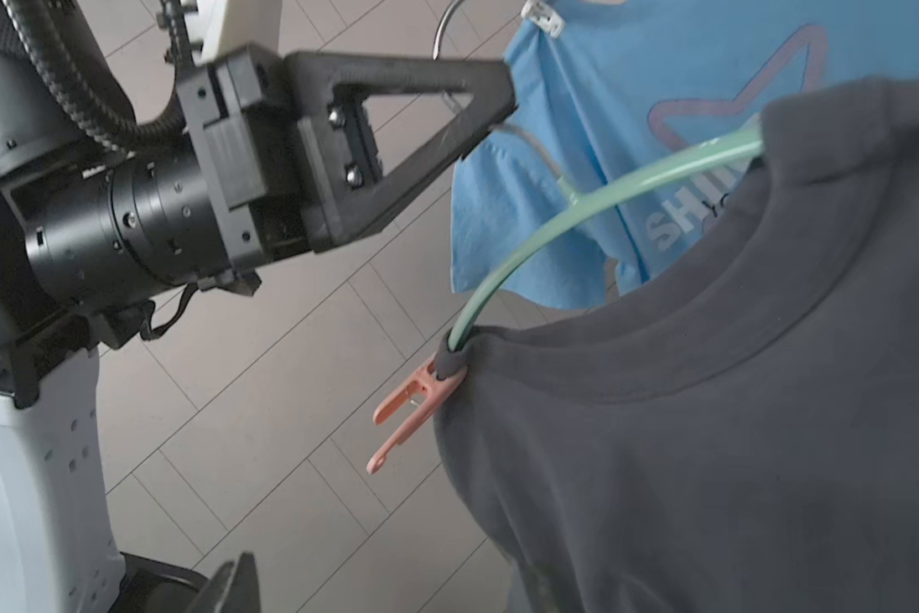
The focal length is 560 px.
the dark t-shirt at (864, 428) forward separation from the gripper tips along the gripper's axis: 6.1 cm.
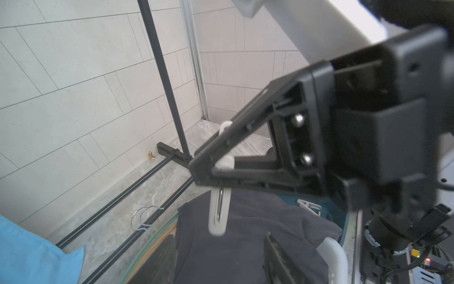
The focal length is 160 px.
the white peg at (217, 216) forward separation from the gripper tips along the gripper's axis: 2.6 cm.
